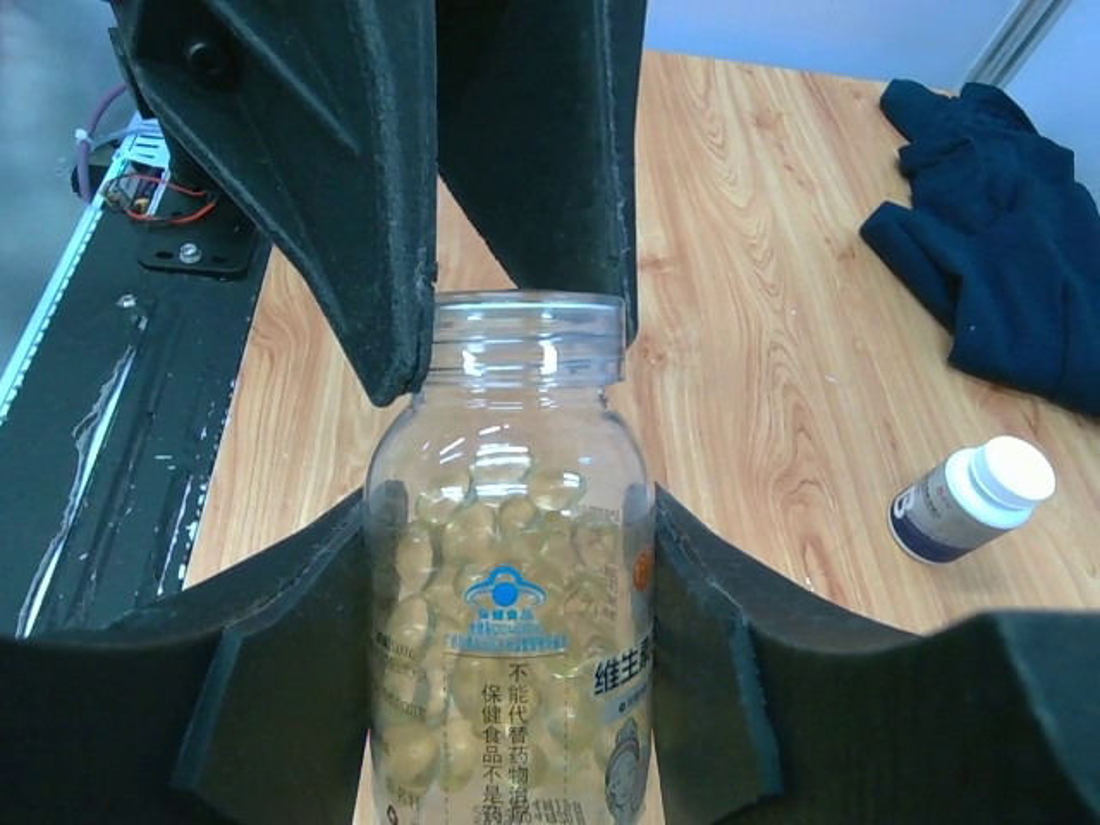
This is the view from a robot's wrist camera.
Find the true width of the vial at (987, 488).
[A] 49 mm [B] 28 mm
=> A
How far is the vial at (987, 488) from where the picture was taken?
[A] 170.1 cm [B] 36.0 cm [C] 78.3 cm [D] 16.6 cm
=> B
